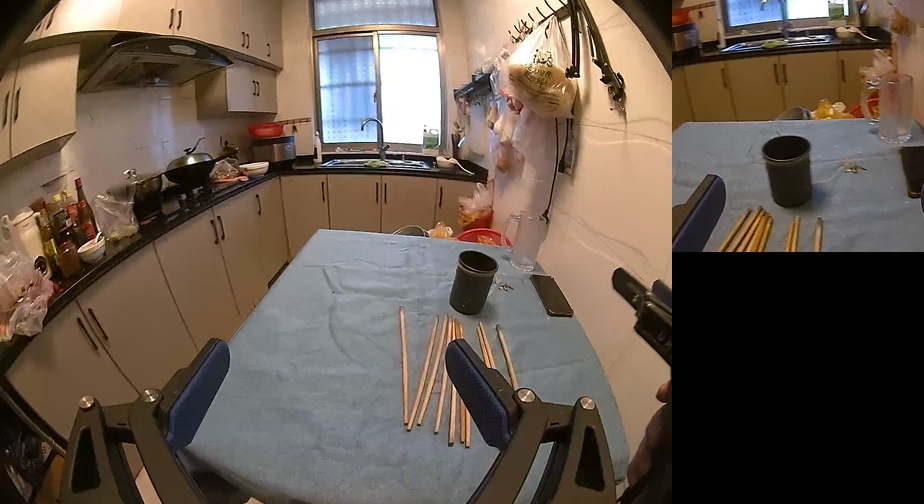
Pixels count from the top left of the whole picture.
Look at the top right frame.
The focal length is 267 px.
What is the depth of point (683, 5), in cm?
206.6
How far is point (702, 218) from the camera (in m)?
0.089
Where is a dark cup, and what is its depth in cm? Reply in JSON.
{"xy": [788, 171], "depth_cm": 40.0}
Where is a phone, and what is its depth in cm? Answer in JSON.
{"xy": [919, 169], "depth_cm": 48.5}
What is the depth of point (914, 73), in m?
1.102
